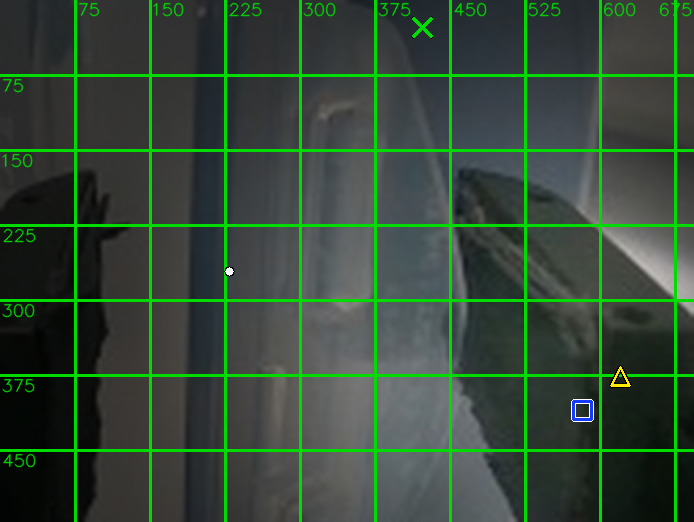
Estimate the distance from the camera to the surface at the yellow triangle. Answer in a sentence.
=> It's roughly 0.08 m from the lens.
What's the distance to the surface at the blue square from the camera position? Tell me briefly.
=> Around 0.08 m.
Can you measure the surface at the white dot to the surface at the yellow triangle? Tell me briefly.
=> Somewhere around 0.03 m.
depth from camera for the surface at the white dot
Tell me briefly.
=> Around 0.08 m.
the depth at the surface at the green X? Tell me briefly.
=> 0.09 m or so.
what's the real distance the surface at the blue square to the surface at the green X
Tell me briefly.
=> Estimated: 0.04 m.
